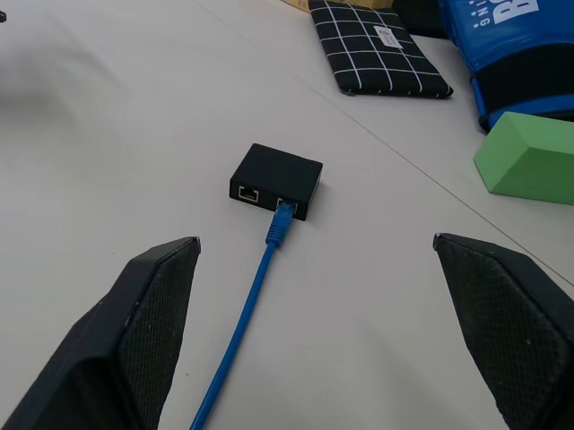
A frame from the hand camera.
When the spot at column 300, row 316 and the spot at column 246, row 172 are compared by camera distance, the farther is the spot at column 246, row 172.
The camera depth at the spot at column 229, row 44 is 0.41 m.
In camera coordinates, the spot at column 298, row 262 has a depth of 0.22 m.
The front-to-back separation from the spot at column 178, row 279 back to the spot at column 304, row 319 is 0.11 m.
Looking through the camera, the spot at column 503, row 284 is about 0.07 m away.
Straight-line distance, the spot at column 300, row 316 to the spot at column 503, row 284: 0.13 m.
The Euclidean distance from the spot at column 304, row 319 to the spot at column 246, row 172 measures 0.11 m.
